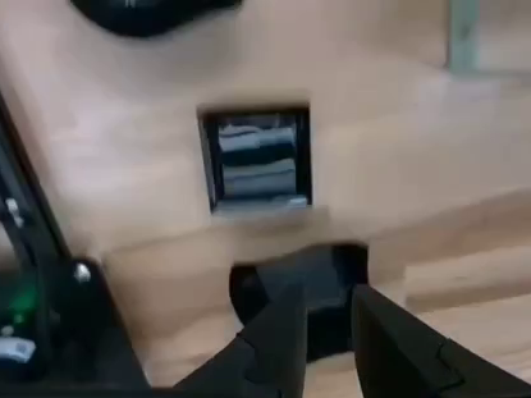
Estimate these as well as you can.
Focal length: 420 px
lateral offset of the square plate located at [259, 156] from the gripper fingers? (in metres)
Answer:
left: 0.034
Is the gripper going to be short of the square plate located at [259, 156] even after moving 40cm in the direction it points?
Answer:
No
